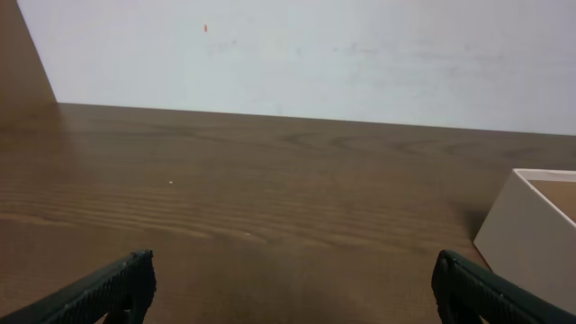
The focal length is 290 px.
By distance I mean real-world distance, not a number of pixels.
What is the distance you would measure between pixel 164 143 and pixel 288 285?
34.4cm

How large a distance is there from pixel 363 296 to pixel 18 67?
711 millimetres

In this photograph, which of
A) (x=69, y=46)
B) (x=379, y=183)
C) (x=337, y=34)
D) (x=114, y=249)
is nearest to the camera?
(x=114, y=249)

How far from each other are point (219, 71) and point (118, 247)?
0.378 m

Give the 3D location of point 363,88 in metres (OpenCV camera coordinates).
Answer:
(0.142, -0.144, 0.570)

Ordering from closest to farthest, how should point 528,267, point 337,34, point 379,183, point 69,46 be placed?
point 528,267 → point 379,183 → point 337,34 → point 69,46

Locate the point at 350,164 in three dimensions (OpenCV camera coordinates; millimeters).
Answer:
(96, 3, 468)

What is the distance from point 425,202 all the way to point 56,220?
1.501 feet

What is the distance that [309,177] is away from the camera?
431mm

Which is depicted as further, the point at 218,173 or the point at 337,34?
the point at 337,34

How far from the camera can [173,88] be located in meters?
0.594

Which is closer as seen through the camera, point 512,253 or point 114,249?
point 512,253

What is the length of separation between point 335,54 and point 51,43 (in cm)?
54.8

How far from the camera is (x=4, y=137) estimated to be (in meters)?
0.497

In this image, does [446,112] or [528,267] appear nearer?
[528,267]

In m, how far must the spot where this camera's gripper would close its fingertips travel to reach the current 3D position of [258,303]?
0.191

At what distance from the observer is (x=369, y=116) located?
599 mm

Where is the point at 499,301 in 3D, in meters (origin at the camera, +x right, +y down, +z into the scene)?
(0.047, 0.031, 0.065)

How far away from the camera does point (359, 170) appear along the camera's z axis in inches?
17.86

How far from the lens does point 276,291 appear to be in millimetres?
272

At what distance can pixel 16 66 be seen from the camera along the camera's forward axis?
0.543 m

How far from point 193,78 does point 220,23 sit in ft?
0.400

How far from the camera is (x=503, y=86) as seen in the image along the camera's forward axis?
0.551 meters

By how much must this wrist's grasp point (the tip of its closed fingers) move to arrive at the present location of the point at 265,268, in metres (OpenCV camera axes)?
(-0.024, 0.072, 0.197)

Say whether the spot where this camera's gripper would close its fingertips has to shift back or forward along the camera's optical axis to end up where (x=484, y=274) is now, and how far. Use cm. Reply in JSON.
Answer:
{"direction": "back", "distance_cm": 2.0}

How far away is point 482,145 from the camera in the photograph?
543 millimetres

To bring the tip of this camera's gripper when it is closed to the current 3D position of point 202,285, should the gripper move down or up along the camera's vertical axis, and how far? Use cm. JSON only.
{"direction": "down", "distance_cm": 8.2}
